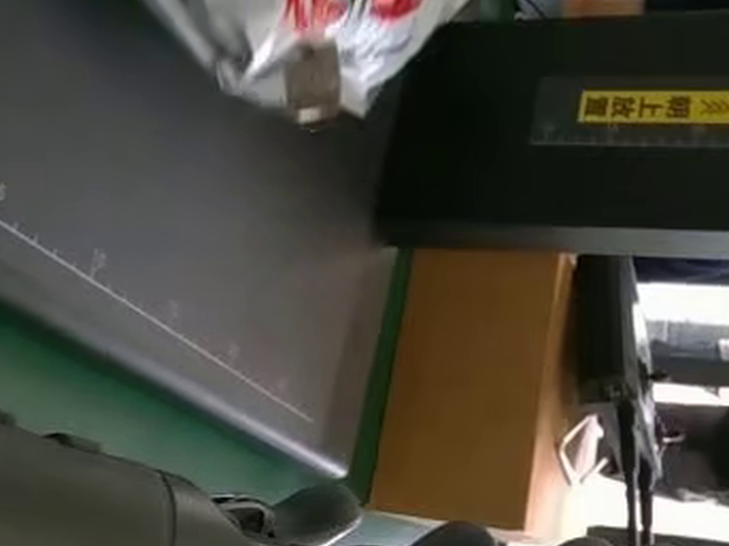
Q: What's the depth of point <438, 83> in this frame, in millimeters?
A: 602
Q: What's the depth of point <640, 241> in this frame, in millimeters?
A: 522
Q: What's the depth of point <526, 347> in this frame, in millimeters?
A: 656
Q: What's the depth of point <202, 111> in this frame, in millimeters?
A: 422
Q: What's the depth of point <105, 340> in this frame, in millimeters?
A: 379
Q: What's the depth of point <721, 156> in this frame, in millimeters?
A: 506
